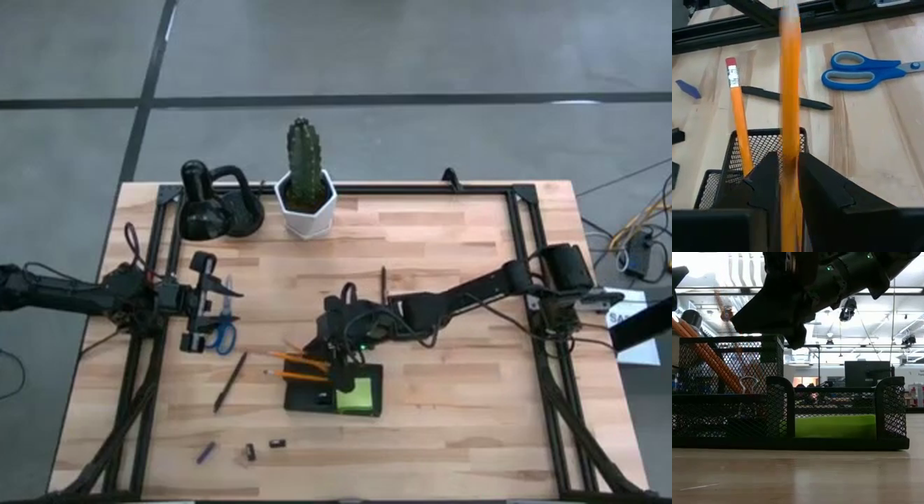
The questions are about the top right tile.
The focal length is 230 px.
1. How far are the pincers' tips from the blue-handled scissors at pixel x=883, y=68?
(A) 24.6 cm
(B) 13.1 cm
(A) 24.6 cm
